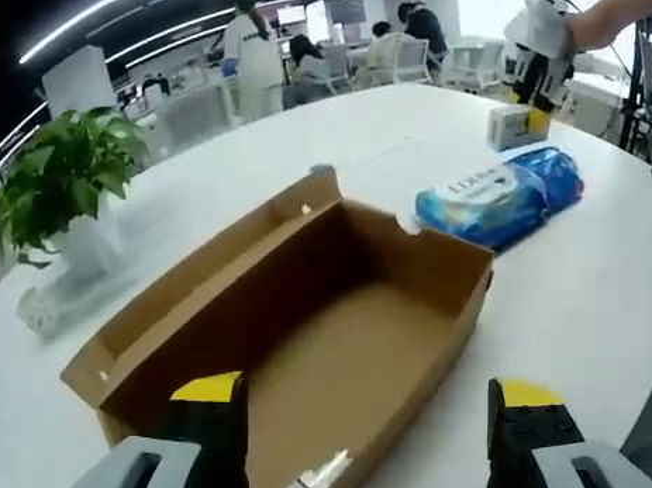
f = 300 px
Operator: 40cm — is the shoe box near (306, 338) closer than that to the camera? (Y/N)
Robot: Y
Operator: From the camera's point of view, is the spot at (356, 142) more than 200cm away? (Y/N)
Robot: N
Operator: Say whether the spot at (485, 172) sits closer to the lens than the spot at (206, 148) does. (Y/N)
Robot: Y
Operator: Tell me how far into the scene the spot at (304, 289) sits, measured from the camera.
Robot: roughly 28.2cm
